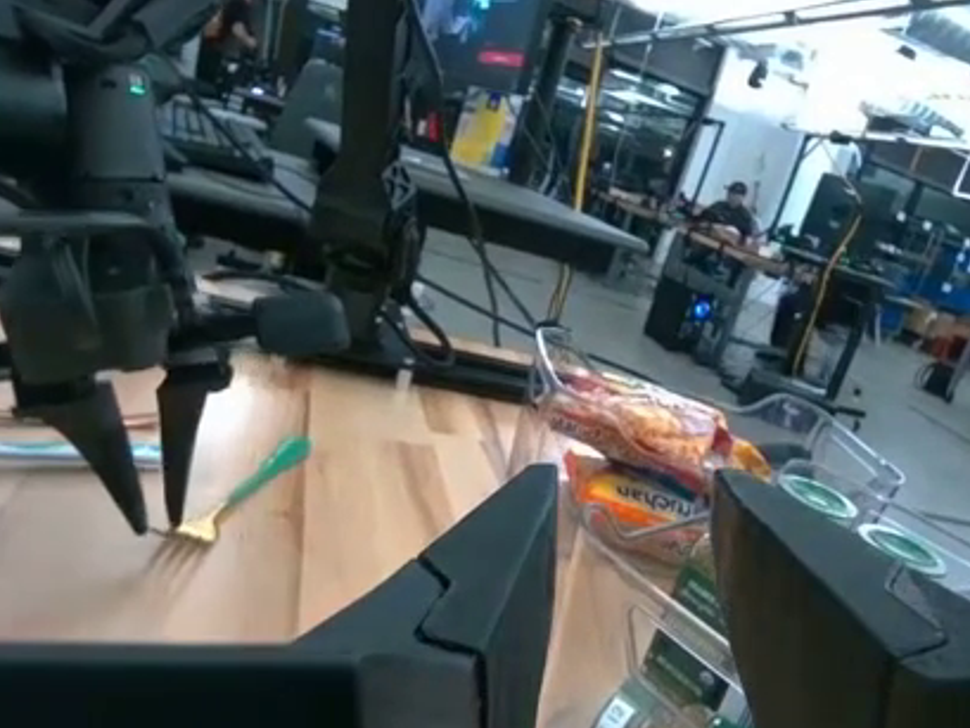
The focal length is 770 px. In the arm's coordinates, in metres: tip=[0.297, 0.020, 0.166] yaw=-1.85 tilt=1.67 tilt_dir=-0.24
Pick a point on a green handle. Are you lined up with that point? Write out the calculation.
Green handle: pixel (269, 473)
Spot straight below the gripper: below the picture
Gap right in the picture ≈ -0.134 m
Gap up in the picture ≈ 0.303 m
Picture right, in the arm's axes = (cos(yaw), sin(yaw)) = (cos(-1.85), sin(-1.85)) = (-0.276, -0.961)
Picture up, in the arm's axes = (-sin(yaw), cos(yaw)) = (0.961, -0.276)
Move = gap right × picture right + gap up × picture up = -0.134 × (-0.276, -0.961) + 0.303 × (0.961, -0.276) = (0.328, 0.045) m
Goal = tip + move = (0.297, 0.020) + (0.328, 0.045) = (0.625, 0.065) m
Distance to move = √(0.328² + 0.045²) = 0.331 m
Lined up (within 0.02 m)? 0.331 ≥ 0.02, so no
